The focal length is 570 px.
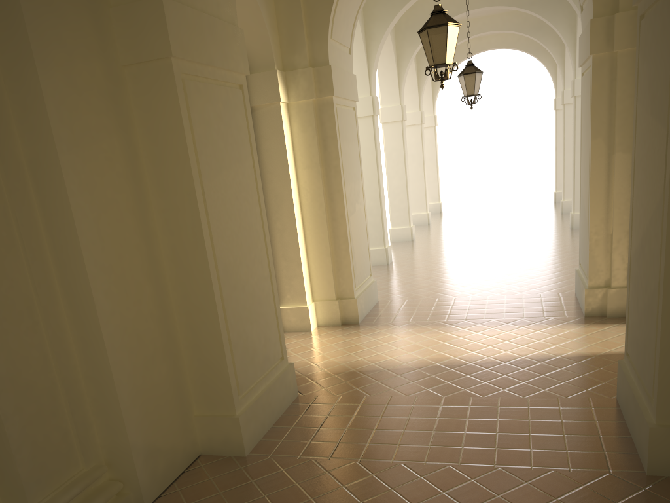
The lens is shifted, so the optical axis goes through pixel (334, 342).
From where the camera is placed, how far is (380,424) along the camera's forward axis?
594 centimetres

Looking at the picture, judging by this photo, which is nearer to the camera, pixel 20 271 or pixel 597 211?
pixel 20 271

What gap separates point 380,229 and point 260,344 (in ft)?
29.4

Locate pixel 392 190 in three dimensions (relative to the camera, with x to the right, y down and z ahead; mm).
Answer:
(1772, -4704, 17740)

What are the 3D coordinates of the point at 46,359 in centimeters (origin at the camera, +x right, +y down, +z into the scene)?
(-218, 12, 432)

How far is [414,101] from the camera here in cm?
2027

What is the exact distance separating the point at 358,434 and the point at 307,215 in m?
4.64

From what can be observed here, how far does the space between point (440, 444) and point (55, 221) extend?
374 centimetres

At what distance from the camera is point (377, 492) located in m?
4.74

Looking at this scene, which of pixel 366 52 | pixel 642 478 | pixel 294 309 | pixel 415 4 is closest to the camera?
pixel 642 478

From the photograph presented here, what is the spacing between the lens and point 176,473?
210 inches

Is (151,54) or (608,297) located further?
(608,297)

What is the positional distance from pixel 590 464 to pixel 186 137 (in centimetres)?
433

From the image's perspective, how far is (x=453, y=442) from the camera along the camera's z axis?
17.7ft

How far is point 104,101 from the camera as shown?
14.7 feet

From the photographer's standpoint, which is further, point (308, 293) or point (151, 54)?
point (308, 293)

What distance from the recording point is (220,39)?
5.30 metres

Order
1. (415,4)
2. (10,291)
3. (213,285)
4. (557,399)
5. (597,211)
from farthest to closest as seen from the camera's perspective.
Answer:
1. (415,4)
2. (597,211)
3. (557,399)
4. (213,285)
5. (10,291)

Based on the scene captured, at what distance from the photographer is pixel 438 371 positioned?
715 cm

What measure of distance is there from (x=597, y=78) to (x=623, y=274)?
2676mm

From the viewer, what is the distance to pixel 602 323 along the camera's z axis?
821 centimetres

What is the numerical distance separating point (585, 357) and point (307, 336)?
13.7 ft

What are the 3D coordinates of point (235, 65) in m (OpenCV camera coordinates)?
(-0.96, -2.70, 5.58)
